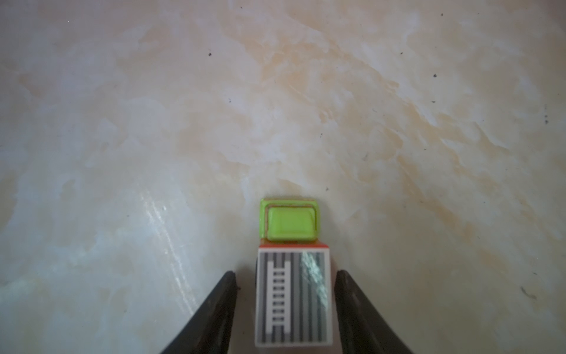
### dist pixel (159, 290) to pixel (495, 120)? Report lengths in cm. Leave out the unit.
22.1

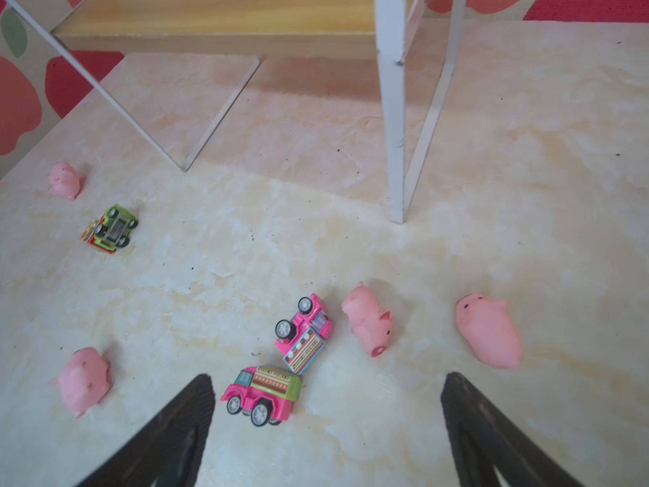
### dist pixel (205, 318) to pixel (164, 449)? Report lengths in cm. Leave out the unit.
20.1

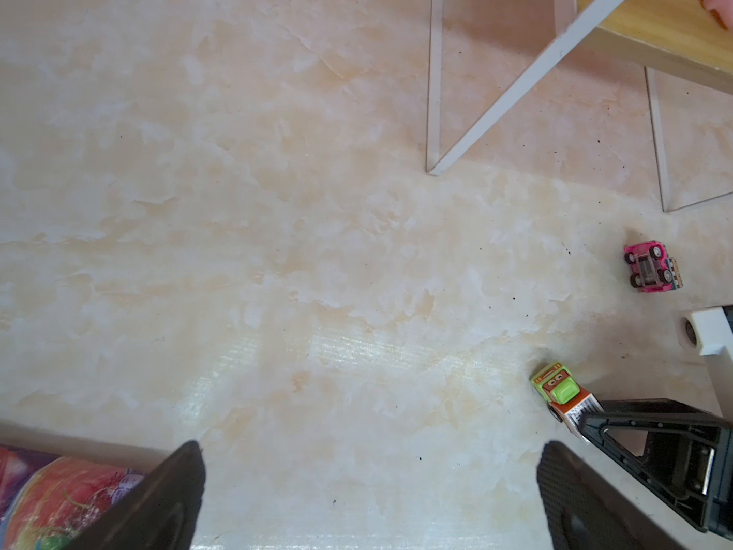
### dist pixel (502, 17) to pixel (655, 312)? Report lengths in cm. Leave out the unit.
33.0

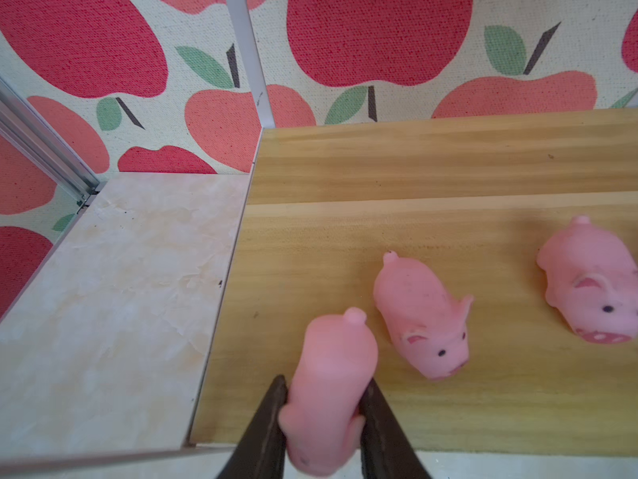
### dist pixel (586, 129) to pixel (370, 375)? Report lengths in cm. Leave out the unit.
23.0

